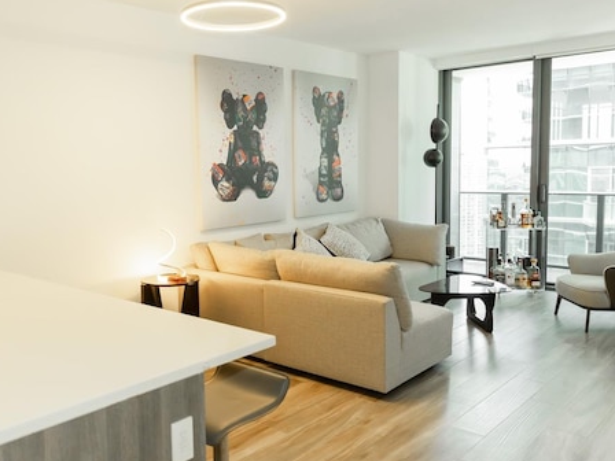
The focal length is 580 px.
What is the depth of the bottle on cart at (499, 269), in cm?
541.8
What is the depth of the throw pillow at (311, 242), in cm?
516.0
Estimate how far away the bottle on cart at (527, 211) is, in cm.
572.3
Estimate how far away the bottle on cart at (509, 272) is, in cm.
535.5
